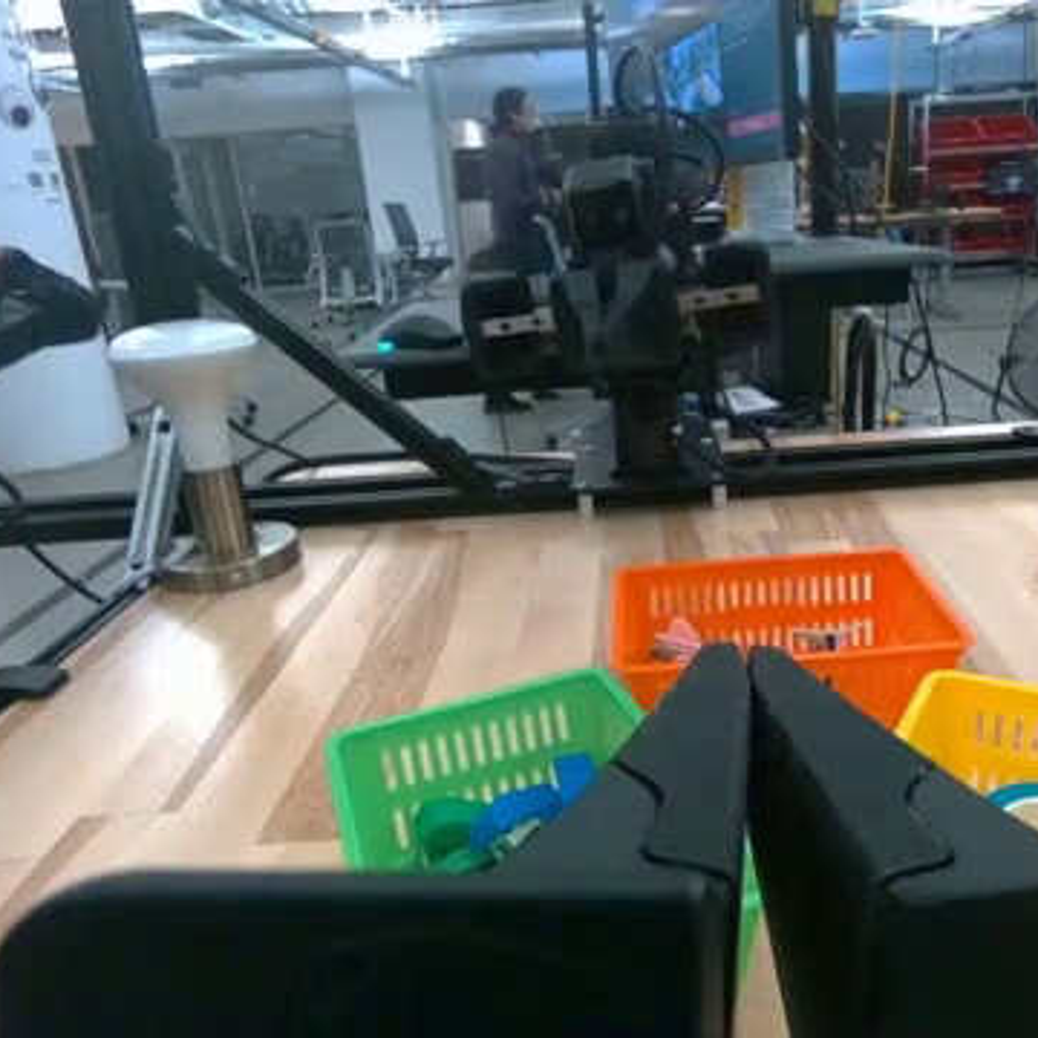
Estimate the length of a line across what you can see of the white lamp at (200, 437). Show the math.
True size ≈ 18.2 cm
Endpoints: (177, 322), (232, 587)
Size in the image = √((232 − 177)² + (587 − 322)²) = 271 px
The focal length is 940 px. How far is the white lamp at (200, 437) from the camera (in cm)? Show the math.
Distance = focal length × true size / size in the image = 940 × 18.2 / 271 = 63.1 cm
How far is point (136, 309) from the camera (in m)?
0.68
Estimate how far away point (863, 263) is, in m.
1.16
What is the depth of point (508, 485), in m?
0.76
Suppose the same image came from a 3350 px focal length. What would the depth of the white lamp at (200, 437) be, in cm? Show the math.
Distance = focal length × true size / size in the image = 3350 × 18.2 / 271 = 225.0 cm
